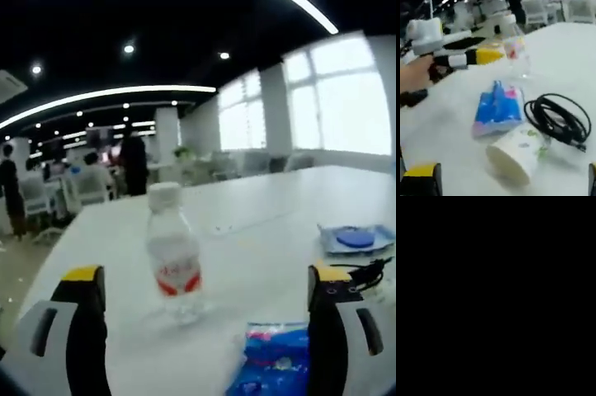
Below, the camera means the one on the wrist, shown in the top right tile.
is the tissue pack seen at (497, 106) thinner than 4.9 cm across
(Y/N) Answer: N
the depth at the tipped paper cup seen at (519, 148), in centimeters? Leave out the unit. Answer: 16.4
